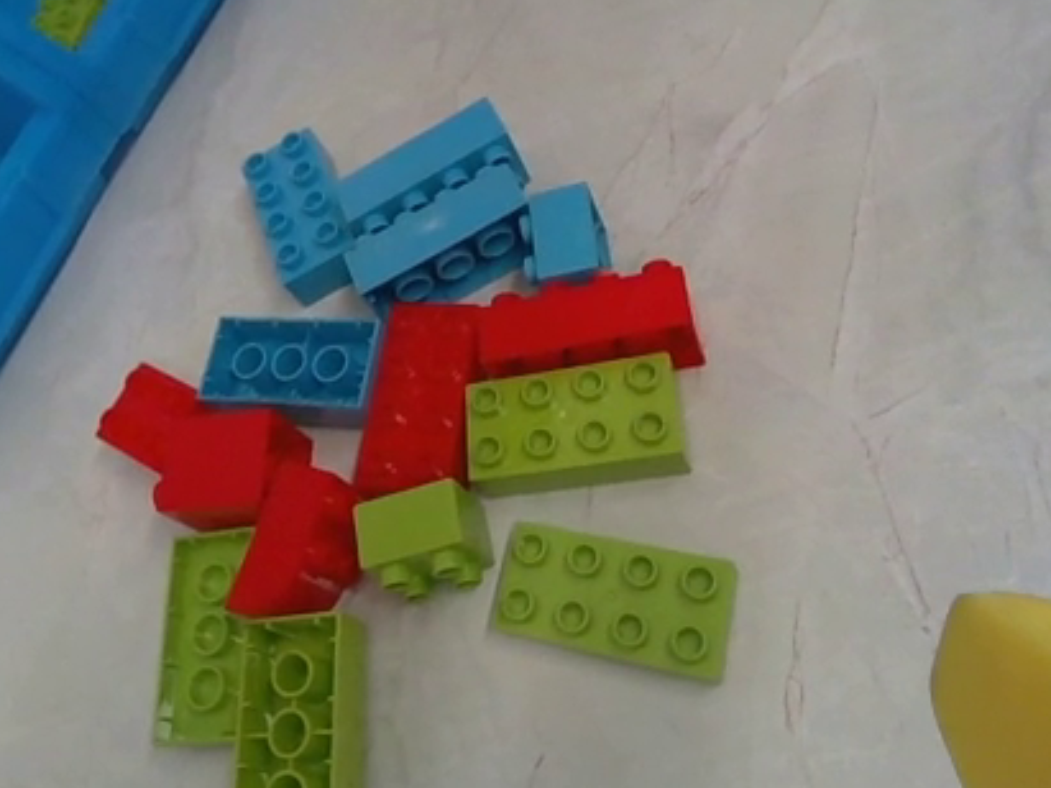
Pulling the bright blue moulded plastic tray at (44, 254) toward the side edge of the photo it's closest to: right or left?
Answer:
left
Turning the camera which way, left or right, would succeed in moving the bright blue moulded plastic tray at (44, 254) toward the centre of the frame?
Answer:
left
